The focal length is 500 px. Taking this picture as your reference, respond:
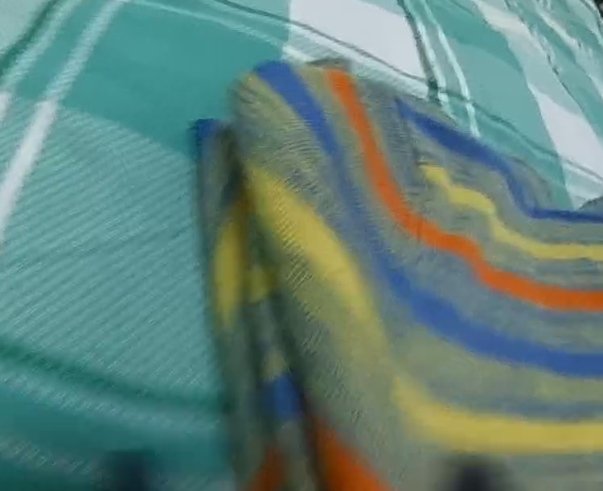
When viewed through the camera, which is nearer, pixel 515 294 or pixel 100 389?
pixel 100 389

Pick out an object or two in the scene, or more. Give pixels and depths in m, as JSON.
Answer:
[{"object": "folded knit garment", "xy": [470, 312], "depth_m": 0.146}]

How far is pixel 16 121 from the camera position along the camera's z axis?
127 millimetres

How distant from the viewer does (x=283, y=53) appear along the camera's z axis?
19.9 centimetres

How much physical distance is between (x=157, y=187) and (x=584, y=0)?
1.198 meters

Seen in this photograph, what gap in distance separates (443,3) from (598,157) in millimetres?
164

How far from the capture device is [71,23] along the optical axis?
0.159 m

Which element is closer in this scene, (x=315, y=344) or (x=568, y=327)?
(x=315, y=344)

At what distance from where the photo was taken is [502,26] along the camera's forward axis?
38.9 centimetres

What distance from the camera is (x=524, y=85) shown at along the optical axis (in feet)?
1.017

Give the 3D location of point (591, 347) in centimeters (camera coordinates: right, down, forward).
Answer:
(10.8, 3.4, 16.0)

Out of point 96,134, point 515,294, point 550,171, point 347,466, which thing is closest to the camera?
point 347,466

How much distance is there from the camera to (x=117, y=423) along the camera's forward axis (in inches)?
3.82

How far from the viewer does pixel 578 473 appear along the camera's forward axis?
126 mm

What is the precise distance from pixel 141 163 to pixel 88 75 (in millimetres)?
43

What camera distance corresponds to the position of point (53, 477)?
8.4cm

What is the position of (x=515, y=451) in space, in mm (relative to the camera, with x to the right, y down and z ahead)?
(63, 58, 126)

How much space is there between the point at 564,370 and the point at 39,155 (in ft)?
0.583
